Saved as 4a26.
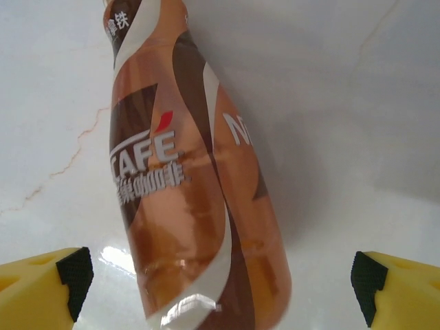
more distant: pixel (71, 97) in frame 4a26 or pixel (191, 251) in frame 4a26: Pixel (71, 97) in frame 4a26.
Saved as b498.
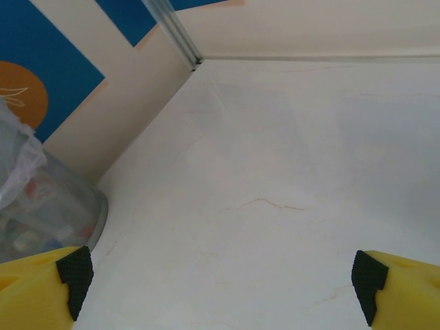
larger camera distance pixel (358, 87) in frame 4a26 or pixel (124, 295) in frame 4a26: Pixel (124, 295) in frame 4a26.
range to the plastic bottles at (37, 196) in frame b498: 43.3cm.
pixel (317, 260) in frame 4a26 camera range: 13.3cm.
